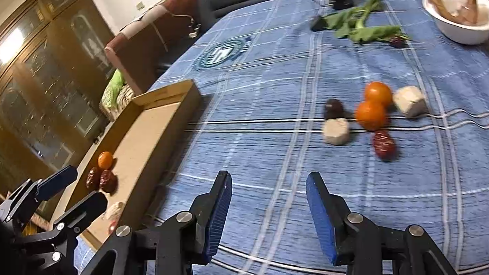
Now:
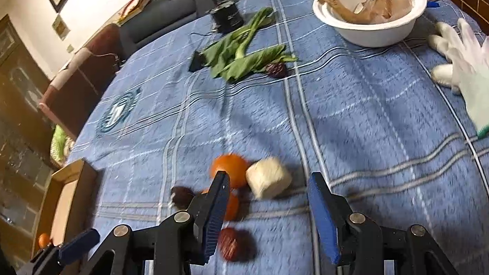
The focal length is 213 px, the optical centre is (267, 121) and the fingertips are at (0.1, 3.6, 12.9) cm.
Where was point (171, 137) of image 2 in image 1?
[305, 72]
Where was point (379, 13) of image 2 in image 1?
[468, 19]
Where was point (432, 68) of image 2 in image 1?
out of view
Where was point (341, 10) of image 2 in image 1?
[442, 11]
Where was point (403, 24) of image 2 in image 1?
[484, 29]
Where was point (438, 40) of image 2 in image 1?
out of view
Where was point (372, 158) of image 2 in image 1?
[468, 106]
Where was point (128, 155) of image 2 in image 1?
[252, 82]
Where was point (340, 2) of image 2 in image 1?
[443, 5]
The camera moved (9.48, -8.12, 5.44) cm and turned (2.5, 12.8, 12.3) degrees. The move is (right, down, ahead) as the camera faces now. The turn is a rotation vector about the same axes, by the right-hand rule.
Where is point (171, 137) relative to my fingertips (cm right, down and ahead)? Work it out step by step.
Match in image 1: (305, 72)
Lens distortion: too large to triangulate
Estimated depth ≈ 25.0 cm
Right of the camera ≈ -12.2 cm
Down from the camera ≈ 2.1 cm
Offset = (right, down, depth) - fingertips = (-12.2, 2.1, 25.0) - (0.1, 3.6, 12.9) = (-12.3, -1.5, 12.1) cm
Between the fingers? no
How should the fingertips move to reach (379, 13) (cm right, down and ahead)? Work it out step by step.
Match in image 1: (468, 19)
Lens distortion: too large to triangulate
Estimated depth ≈ 19.4 cm
Right of the camera ≈ 12.7 cm
Down from the camera ≈ -12.3 cm
Offset = (right, down, depth) - fingertips = (12.7, -12.3, 19.4) - (0.1, 3.6, 12.9) = (12.6, -15.9, 6.5) cm
Between the fingers? no
